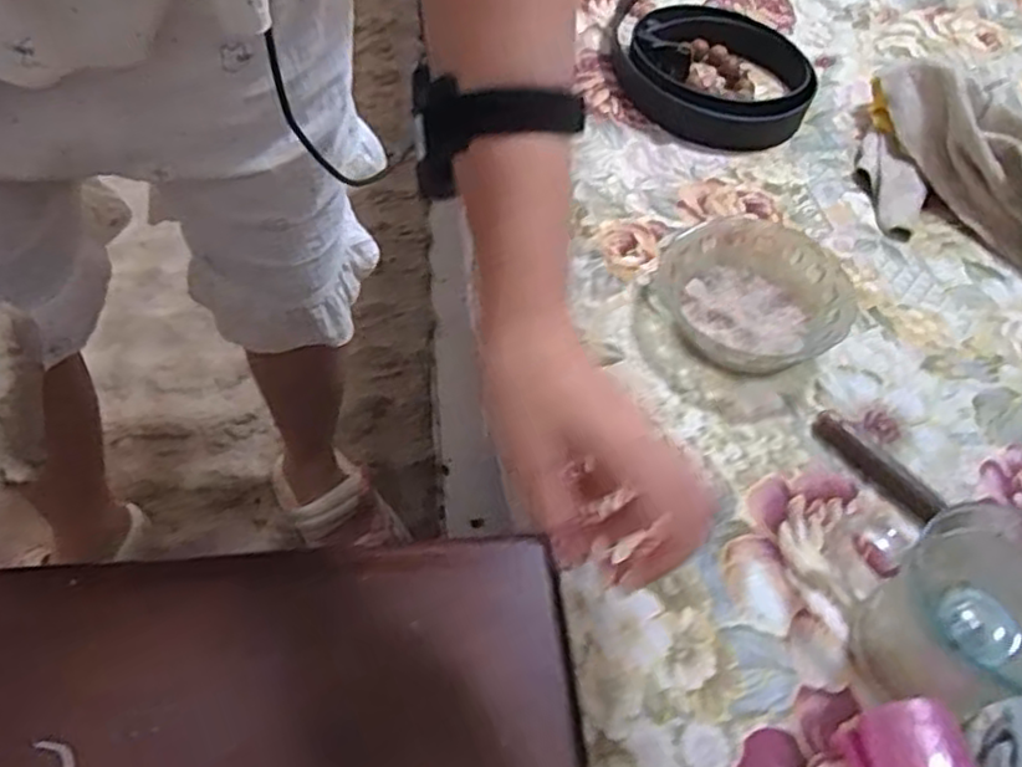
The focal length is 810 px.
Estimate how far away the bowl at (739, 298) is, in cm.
57.7
